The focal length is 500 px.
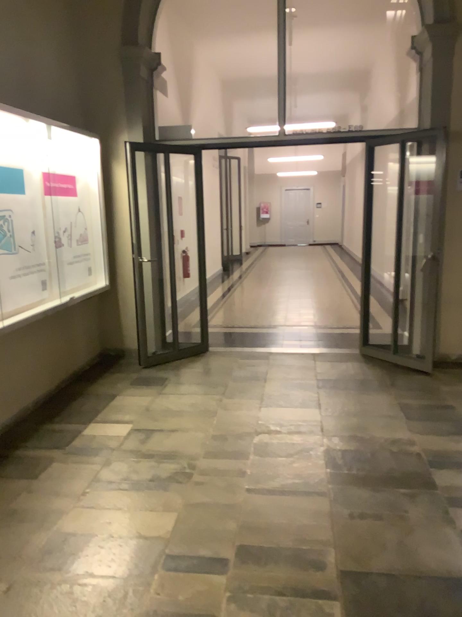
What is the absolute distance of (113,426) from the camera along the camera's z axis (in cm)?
362

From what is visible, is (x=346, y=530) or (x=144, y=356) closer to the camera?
(x=346, y=530)

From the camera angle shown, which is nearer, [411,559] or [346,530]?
[411,559]

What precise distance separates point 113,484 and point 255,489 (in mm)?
807

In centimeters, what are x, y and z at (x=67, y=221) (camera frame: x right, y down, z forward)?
(-136, -67, 420)

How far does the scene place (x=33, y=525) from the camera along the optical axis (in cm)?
251

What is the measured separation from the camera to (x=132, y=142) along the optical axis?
4598 mm

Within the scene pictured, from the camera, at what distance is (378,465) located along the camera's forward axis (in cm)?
297

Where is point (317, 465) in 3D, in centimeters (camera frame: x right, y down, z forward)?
(52, 97, 300)

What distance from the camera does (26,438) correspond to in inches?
138

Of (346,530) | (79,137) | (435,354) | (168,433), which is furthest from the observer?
(435,354)

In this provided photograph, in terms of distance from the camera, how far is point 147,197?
182 inches

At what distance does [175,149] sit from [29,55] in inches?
59.8

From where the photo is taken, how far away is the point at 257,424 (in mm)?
3580

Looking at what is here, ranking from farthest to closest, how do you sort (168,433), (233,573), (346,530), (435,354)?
(435,354) → (168,433) → (346,530) → (233,573)

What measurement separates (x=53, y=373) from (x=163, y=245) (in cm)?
163

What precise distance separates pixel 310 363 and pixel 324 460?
6.20 feet

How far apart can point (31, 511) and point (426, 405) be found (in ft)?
9.24

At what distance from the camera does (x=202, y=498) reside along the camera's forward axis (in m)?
2.69

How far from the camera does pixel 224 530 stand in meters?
2.42

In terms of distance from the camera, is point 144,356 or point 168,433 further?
point 144,356

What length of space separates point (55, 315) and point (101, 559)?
7.37 feet

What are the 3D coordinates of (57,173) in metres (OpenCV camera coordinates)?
(-1.39, -1.03, 4.05)
